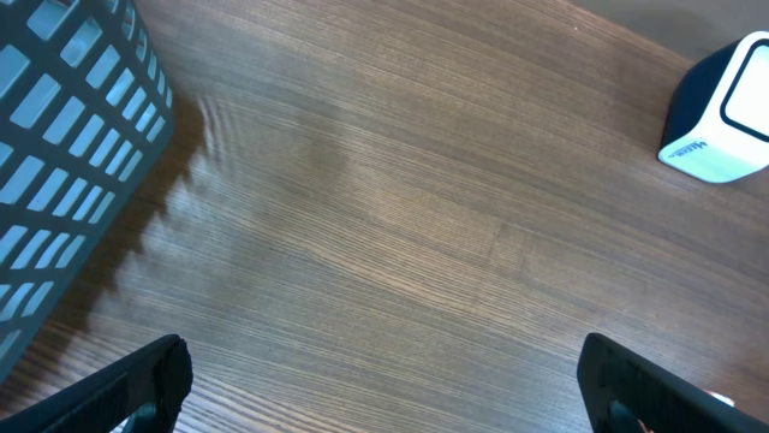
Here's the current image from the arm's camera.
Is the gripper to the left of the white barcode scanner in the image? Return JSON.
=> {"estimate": true}
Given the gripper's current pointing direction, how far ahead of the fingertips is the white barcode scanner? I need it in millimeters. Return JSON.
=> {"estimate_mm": 300}
